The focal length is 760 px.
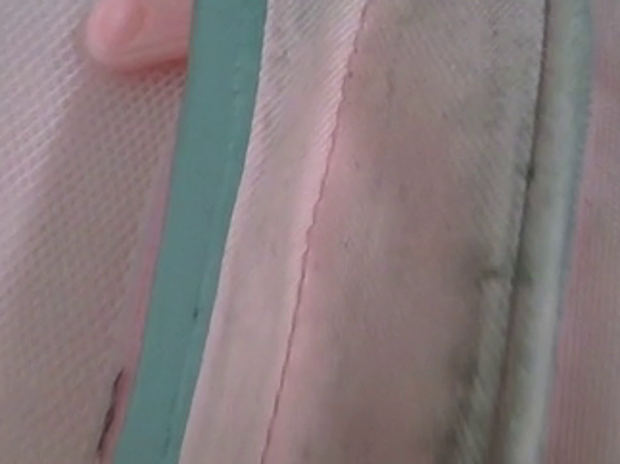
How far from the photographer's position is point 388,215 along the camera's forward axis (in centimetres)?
9.8

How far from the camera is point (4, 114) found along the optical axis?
0.382 ft

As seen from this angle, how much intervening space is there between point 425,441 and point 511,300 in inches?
0.74

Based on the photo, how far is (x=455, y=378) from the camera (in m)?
0.087

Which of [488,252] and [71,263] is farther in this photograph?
[71,263]

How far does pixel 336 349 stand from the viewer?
94mm

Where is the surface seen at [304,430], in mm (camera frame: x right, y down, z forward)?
(-1, 24, 91)

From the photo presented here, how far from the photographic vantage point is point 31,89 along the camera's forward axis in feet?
0.387

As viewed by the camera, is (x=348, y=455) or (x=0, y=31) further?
(x=0, y=31)

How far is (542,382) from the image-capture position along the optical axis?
85 mm

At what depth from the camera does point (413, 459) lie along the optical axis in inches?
3.39

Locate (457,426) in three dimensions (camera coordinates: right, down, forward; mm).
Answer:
(16, 22, 85)

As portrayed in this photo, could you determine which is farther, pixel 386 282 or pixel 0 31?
pixel 0 31

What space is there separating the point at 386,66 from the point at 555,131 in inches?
0.92

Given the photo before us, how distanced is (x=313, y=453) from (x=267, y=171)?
35 millimetres

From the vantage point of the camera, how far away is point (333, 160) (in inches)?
3.94

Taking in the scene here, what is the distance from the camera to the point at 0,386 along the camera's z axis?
0.348 feet

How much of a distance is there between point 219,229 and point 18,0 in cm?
6.1

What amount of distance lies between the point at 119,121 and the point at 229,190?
34mm

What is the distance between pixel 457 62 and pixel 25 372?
0.245 ft

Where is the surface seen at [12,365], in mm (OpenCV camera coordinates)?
(-44, 20, 107)
